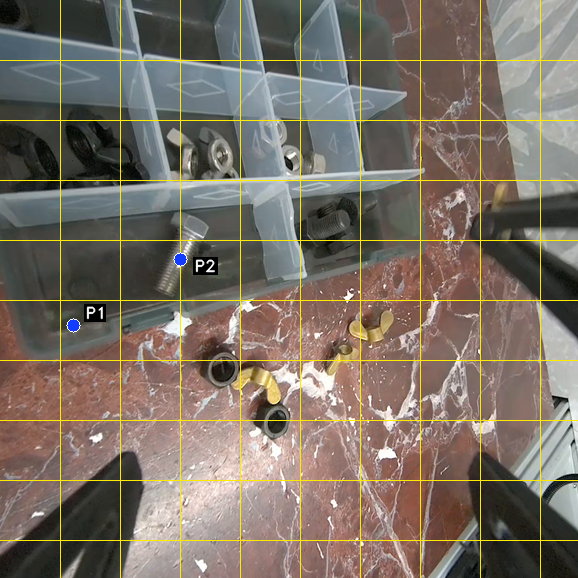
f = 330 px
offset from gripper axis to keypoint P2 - Left: 80 mm, then up: 8 mm.
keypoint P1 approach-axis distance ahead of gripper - 101 mm.
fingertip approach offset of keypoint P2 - 136 mm.
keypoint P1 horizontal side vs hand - Left.
